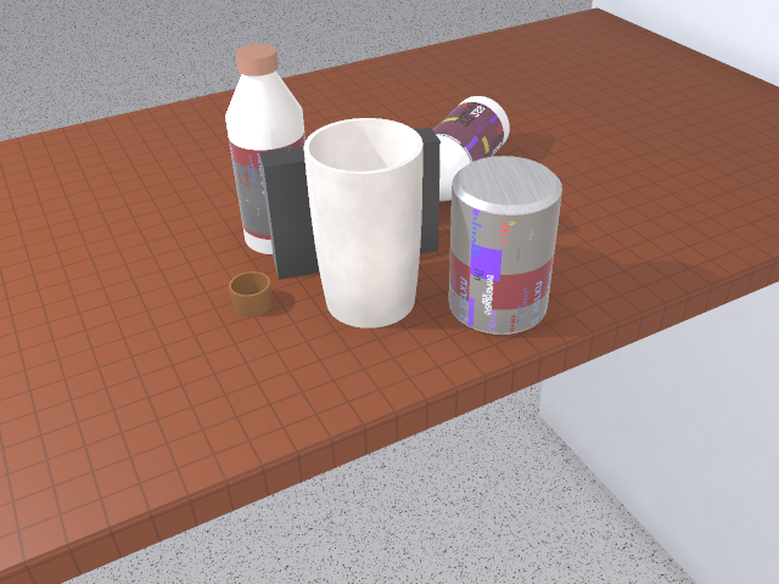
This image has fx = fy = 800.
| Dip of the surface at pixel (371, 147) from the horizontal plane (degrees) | 90 |
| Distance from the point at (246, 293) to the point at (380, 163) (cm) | 14.6 |
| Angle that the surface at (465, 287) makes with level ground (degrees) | 90 |
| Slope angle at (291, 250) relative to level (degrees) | 90 |
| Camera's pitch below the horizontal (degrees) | 38 |
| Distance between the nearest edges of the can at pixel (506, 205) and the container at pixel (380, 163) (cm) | 2.0 |
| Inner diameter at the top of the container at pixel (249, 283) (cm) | 2.8 |
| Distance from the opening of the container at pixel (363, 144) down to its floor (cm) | 12.6 |
